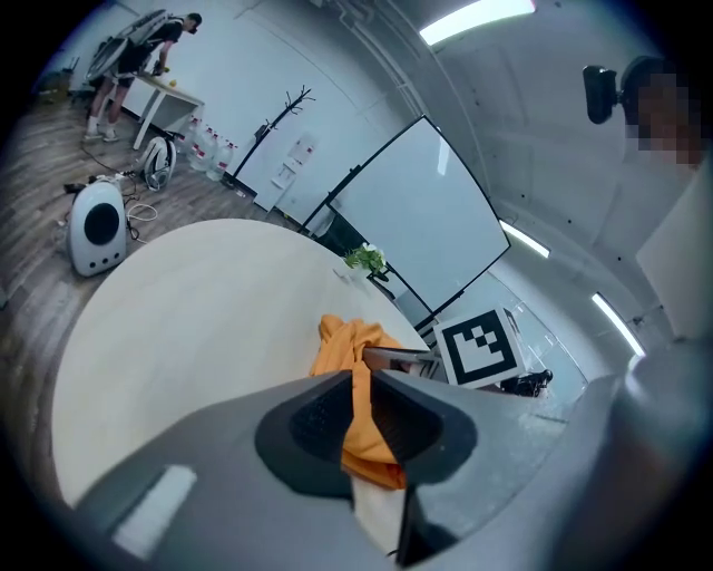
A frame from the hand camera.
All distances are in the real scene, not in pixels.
Query: how far between pixel column 502, row 297 and pixel column 315, row 205
Result: 4.121 m.
Query: In terms of distance to the camera, which is greater: pixel column 260, row 348 or pixel column 455, row 262?
Result: Pixel column 455, row 262.
Query: Tell me the distance from the viewpoint to pixel column 315, row 205.
Result: 2.550 m.
